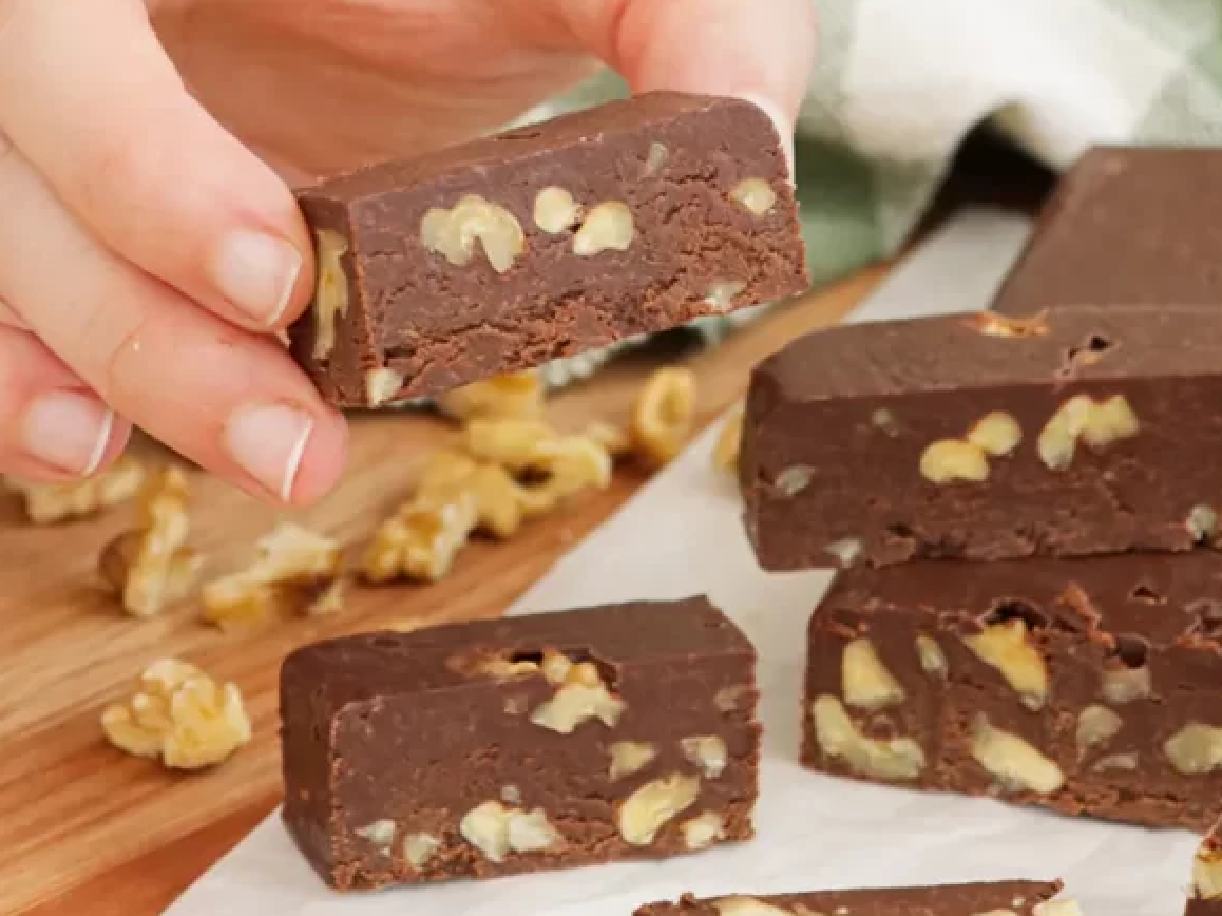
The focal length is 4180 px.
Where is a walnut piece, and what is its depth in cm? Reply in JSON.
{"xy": [153, 549], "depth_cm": 56.6}
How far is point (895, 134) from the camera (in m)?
0.644
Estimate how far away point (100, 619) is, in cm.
56.7
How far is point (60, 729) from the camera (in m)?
0.544
